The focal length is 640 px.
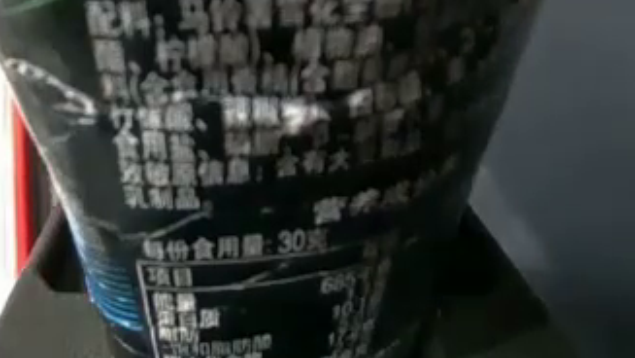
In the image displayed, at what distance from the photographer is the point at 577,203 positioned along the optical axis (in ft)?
0.72

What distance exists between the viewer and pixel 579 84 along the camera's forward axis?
0.25 meters

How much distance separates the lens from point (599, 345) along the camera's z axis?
0.639 feet

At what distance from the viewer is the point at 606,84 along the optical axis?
250mm

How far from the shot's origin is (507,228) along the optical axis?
215 millimetres

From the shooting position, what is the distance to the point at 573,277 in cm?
20.5

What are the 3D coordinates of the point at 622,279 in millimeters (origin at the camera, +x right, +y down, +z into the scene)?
(87, 28, 205)

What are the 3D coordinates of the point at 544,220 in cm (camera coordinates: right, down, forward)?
(6.9, 1.2, 21.6)

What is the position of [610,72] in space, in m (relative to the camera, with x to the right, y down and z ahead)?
(0.106, -0.040, 0.253)

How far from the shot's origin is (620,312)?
0.20 meters

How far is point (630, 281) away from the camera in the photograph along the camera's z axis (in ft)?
0.67

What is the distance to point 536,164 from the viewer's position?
228 millimetres
